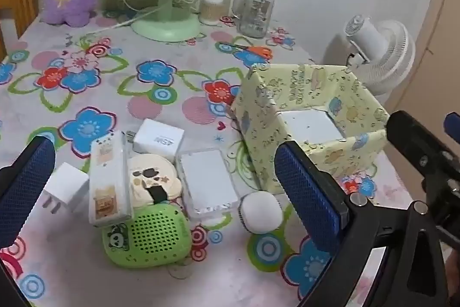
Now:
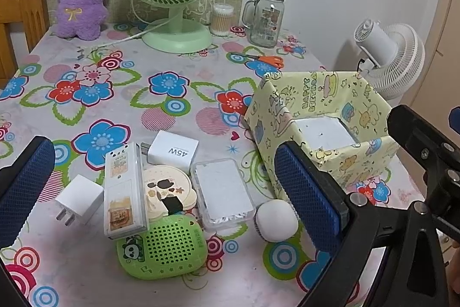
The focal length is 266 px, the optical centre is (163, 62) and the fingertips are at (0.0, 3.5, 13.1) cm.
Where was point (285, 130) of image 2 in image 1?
[271, 122]
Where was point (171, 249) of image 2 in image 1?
[155, 238]
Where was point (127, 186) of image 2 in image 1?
[112, 175]
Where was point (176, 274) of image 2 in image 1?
[160, 264]
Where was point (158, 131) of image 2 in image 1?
[144, 119]
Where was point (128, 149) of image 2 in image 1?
[114, 137]
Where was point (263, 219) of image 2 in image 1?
[248, 210]
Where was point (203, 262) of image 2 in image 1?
[187, 252]
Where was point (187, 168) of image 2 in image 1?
[172, 157]
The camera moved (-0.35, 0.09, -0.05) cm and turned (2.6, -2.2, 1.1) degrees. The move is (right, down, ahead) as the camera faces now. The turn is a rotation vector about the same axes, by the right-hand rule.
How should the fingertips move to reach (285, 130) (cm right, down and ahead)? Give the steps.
Match in image 1: (271, 122)
Lens distortion: too large to triangulate
Depth ~ 27.0 cm
Right of the camera ~ 13.8 cm
Down from the camera ~ 7.7 cm
From the fingertips = (right, down, depth) - fingertips = (13.8, 7.7, 27.0) - (0.0, 3.5, 13.1) = (13.8, 4.2, 13.9) cm
Between the fingers? no
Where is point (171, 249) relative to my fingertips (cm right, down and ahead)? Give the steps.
Match in image 1: (155, 238)
Lens distortion: too large to triangulate
Depth ~ 22.1 cm
Right of the camera ~ 0.8 cm
Down from the camera ~ 18.8 cm
From the fingertips = (right, down, depth) - fingertips = (0.8, 18.8, 22.1) - (0.0, 3.5, 13.1) = (0.8, 15.3, 9.0) cm
Between the fingers? no
